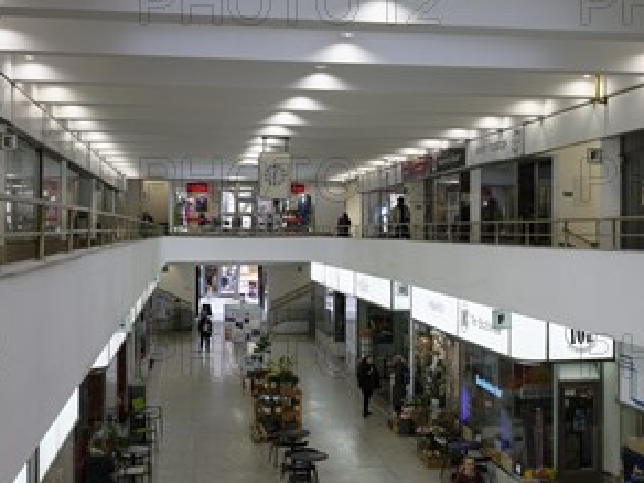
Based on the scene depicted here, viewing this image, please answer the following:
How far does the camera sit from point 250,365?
24248mm

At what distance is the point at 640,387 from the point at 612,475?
4.38 metres

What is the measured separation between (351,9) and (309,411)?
13.8 metres

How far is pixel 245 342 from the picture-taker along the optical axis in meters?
32.5

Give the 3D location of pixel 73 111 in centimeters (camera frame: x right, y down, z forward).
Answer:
(-493, -260, 1687)

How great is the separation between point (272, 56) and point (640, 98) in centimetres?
577

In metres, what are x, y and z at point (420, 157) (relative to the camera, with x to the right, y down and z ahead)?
(3.13, -2.66, 26.39)

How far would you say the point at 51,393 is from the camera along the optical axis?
553 cm

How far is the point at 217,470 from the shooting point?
15101 millimetres

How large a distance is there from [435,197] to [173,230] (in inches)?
320

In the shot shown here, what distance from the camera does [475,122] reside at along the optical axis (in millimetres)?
18126

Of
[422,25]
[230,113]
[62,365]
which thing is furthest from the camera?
[230,113]

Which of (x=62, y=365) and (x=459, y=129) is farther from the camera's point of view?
(x=459, y=129)

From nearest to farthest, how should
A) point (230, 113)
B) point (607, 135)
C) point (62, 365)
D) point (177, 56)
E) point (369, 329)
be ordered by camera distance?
point (62, 365), point (177, 56), point (607, 135), point (230, 113), point (369, 329)

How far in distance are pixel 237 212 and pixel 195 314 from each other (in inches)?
221

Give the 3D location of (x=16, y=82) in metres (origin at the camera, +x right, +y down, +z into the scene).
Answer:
(-4.59, -2.39, 12.77)

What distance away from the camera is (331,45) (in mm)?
11094

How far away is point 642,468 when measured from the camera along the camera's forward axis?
9.74m

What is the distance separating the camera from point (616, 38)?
9200 mm

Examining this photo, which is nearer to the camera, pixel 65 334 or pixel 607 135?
pixel 65 334

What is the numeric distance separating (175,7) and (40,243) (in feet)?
12.2

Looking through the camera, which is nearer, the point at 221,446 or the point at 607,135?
the point at 607,135

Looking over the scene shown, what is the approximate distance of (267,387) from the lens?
60.0 ft
